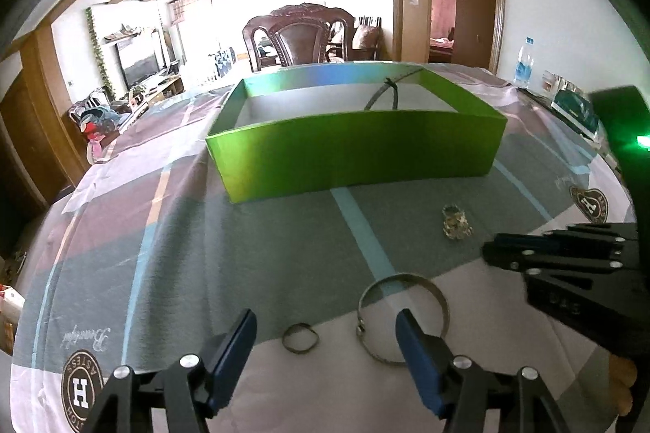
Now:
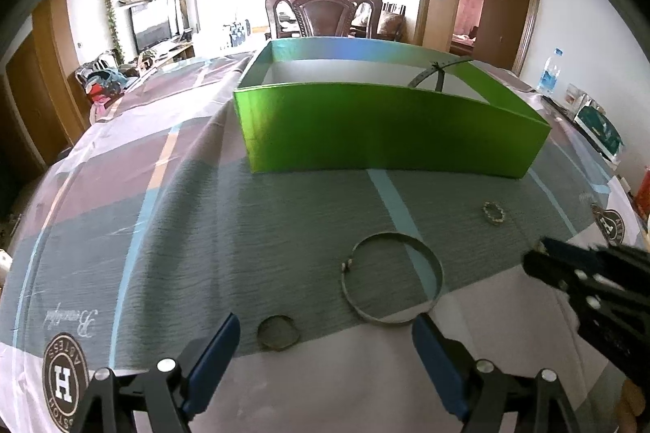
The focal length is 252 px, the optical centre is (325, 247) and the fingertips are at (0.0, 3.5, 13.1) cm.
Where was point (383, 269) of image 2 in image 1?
[343, 276]
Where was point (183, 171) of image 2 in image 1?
[175, 207]
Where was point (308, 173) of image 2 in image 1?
[281, 198]
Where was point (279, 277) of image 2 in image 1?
[256, 289]
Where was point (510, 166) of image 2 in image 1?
[473, 165]
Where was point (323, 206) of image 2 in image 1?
[292, 227]
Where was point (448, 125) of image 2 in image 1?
[405, 138]
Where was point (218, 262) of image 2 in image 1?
[207, 281]
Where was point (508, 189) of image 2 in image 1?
[473, 187]
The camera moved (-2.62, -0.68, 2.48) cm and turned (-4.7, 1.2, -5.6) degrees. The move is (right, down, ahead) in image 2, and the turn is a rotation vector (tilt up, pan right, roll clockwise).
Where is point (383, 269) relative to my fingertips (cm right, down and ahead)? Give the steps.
Same point in image 1: (343, 276)
Lens distortion: small
Corrected for the turn = (343, 276) rotated by (4.7, -1.2, 5.6) degrees = (336, 257)
Parallax in x = 336 - 383 = -47 px
Pixels from centre = 336 - 325 = 11 px
Depth = (focal length × move right - pixels from centre × move ahead) / parallax = (252 × (-2.62) - 11 × 2.48) / (-47) = (-660.24 - 27.28) / (-47) = -687.52 / (-47) = 14.6 cm
Right of the camera = (x - centre x) × depth / focal length = (383 - 325) × 14.6 / 252 = 3.4 cm
Down from the camera = (y - centre y) × depth / focal length = (269 - 247) × 14.6 / 252 = 1.3 cm
Offset = (right, down, depth) - fingertips = (3.4, 1.3, 14.6) - (0.0, 3.5, 13.1) = (3.4, -2.2, 1.5) cm
Between the fingers? no
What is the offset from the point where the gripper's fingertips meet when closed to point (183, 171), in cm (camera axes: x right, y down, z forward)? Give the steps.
Same point in image 1: (175, 207)
Lens distortion: too large to triangulate
Depth ≈ 17.1 cm
Right of the camera ≈ -11.3 cm
Down from the camera ≈ -6.1 cm
Offset = (right, down, depth) - fingertips = (-11.3, -6.1, 17.1) - (0.0, 3.5, 13.1) = (-11.3, -9.6, 4.0) cm
Between the fingers? no
